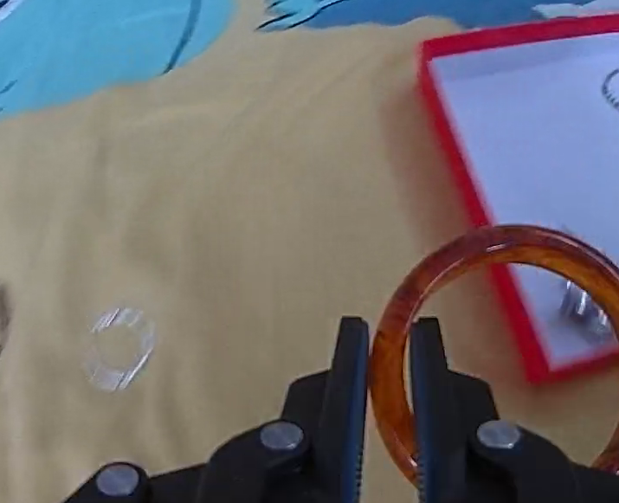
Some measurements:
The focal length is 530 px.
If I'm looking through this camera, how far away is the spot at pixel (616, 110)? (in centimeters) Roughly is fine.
29

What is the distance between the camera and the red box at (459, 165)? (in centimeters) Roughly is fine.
26

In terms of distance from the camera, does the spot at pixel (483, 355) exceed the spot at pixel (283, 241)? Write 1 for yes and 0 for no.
0

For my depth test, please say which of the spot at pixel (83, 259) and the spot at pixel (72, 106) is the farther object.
spot at pixel (72, 106)

